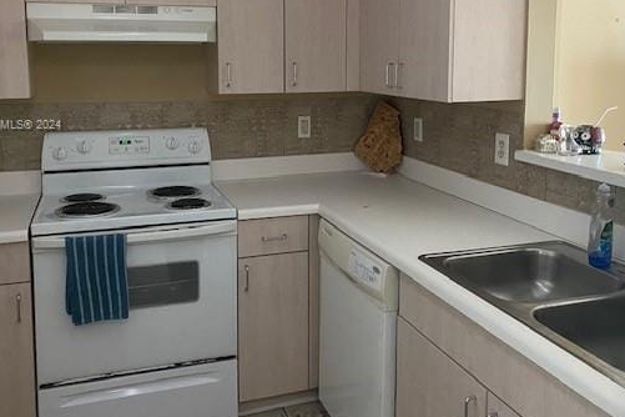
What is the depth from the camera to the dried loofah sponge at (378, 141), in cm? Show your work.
Opposite edges: (379, 101), (379, 173)
True size across the view ≈ 38.6 cm
Apparent size = 173 − 101 = 72 px
Focal length ≈ 600 px
Depth = focal length × true size ÷ apparent size = 600 × 38.6 ÷ 72 = 321.7 cm
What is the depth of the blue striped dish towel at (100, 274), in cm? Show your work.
Opposite edges: (96, 234), (96, 322)
True size across the view ≈ 33.5 cm
Apparent size = 322 − 234 = 88 px
Depth = focal length × true size ÷ apparent size = 600 × 33.5 ÷ 88 = 228.4 cm
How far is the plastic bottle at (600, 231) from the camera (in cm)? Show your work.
Opposite edges: (602, 182), (600, 269)
True size across the view ≈ 26.3 cm
Apparent size = √((602 − 600)² + (269 − 182)²) = 87 px
Depth = focal length × true size ÷ apparent size = 600 × 26.3 ÷ 87 = 181.4 cm
